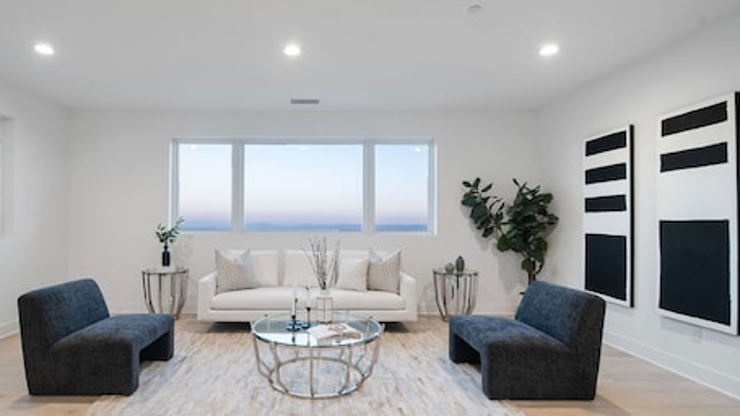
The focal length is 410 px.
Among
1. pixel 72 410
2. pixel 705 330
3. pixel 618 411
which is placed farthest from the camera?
pixel 705 330

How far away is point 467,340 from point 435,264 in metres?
2.32

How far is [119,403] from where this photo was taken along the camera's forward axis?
2.48 m

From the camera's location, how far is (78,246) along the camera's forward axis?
4.91m

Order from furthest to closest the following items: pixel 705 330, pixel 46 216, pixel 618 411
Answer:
pixel 46 216 > pixel 705 330 > pixel 618 411

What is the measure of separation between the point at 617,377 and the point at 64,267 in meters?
6.06

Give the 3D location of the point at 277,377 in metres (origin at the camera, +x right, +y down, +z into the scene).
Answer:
(-0.72, 1.30, 3.01)

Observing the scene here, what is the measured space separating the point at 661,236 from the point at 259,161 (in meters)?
4.43

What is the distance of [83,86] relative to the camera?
13.6 ft

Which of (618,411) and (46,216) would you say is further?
(46,216)

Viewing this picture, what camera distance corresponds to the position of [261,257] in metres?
4.94

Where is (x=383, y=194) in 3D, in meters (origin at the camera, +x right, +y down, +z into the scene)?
(0.12, -0.18, 5.76)

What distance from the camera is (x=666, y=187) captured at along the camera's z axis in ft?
12.5

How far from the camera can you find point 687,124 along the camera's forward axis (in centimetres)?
362

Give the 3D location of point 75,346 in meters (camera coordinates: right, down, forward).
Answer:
(-2.05, 0.97, 2.56)

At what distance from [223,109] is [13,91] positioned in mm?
2270

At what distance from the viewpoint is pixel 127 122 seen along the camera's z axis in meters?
5.08

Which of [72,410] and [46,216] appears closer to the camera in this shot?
[72,410]

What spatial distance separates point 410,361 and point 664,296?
7.12ft

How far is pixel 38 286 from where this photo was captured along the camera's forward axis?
14.0 ft

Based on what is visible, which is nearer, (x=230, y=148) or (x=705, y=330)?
(x=705, y=330)

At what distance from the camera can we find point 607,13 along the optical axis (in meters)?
3.19

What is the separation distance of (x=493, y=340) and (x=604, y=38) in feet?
8.37
